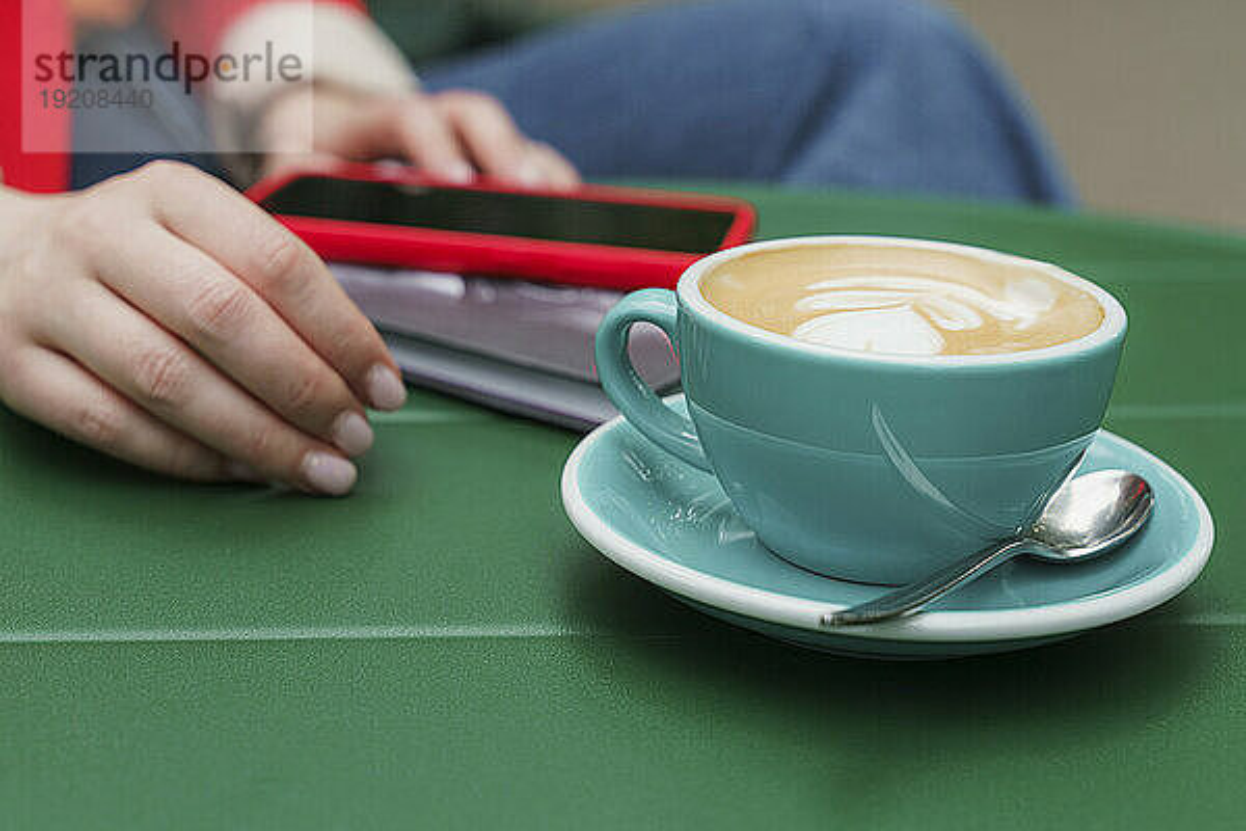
From the camera's viewpoint, the closer of the spot at pixel [356, 258] and the silver teaspoon at [1051, 541] is the silver teaspoon at [1051, 541].
The segment joining the teal coffee cup at [875, 408] and the black phone screen at [503, 215] has a length of 231 mm.
From the camera's viewpoint, the closer of the white saucer at [794, 603] and the red smartphone case at [505, 248] is the white saucer.
The smartphone at [505, 225] lies at roughly 617 mm from the camera.
The teal coffee cup at [875, 408] sits 422 mm from the camera.
Along the camera's viewing axis, the black phone screen at [503, 215] is 628 mm out.
Seen from the camera, the spot at pixel [1020, 551] lies at a depth of 447 mm.
